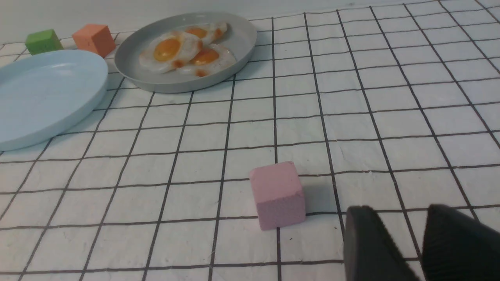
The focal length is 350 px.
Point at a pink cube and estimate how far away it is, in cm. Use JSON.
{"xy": [278, 195], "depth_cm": 24.8}
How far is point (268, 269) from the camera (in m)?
0.248
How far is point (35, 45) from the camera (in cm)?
48.2
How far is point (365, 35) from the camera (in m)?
0.468
